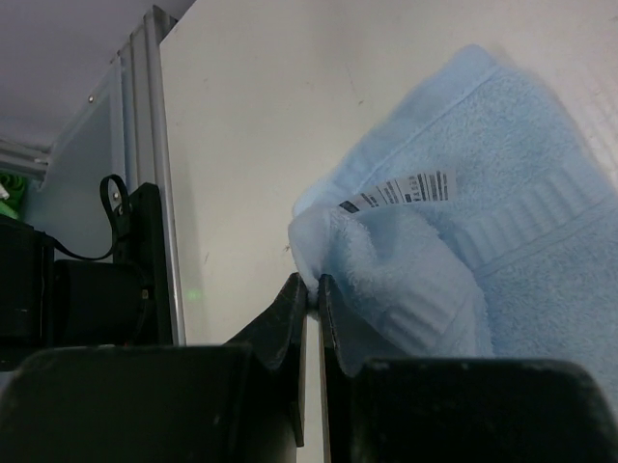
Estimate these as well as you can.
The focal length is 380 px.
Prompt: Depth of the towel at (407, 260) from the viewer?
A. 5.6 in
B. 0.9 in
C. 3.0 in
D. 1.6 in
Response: A. 5.6 in

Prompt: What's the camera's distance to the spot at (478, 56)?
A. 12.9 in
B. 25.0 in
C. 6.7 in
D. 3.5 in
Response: C. 6.7 in

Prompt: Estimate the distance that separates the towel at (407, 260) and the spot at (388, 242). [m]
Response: 0.013 m

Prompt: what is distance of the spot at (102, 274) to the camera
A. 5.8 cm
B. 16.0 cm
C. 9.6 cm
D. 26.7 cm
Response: D. 26.7 cm

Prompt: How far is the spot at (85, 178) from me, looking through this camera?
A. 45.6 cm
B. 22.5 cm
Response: A. 45.6 cm

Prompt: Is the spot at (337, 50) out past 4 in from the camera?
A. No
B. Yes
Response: B. Yes

